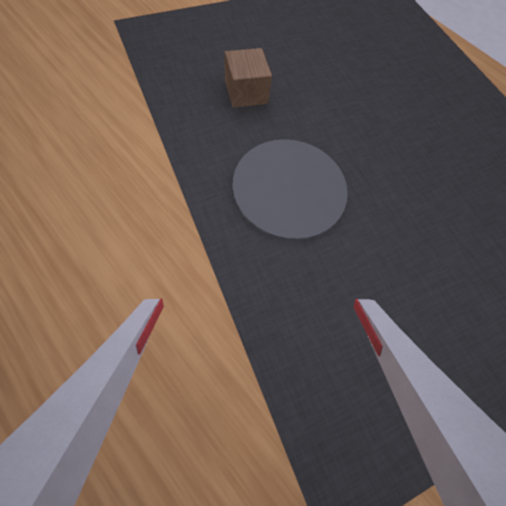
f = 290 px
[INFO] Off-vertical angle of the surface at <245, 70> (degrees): 90
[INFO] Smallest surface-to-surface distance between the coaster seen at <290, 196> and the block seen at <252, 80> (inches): 1.9
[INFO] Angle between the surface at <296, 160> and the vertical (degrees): 90
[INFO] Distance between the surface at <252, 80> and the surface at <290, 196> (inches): 4.4
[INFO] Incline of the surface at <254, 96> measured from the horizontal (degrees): 90
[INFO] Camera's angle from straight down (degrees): 21
